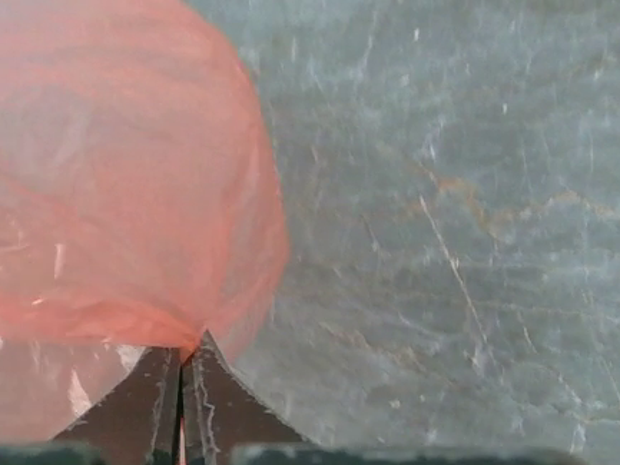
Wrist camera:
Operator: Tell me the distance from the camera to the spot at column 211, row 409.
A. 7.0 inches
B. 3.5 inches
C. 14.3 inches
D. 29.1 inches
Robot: B
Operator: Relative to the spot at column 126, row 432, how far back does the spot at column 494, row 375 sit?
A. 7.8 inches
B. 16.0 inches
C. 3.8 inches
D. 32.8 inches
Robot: A
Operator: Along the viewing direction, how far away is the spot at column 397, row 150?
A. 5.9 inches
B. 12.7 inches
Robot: B
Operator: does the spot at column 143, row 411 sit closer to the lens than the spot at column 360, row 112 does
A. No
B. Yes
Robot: B
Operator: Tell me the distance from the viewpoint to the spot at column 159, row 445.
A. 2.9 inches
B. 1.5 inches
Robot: A
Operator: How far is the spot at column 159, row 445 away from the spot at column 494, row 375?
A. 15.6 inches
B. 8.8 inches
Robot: B
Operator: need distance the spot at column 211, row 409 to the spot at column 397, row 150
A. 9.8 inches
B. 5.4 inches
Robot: A
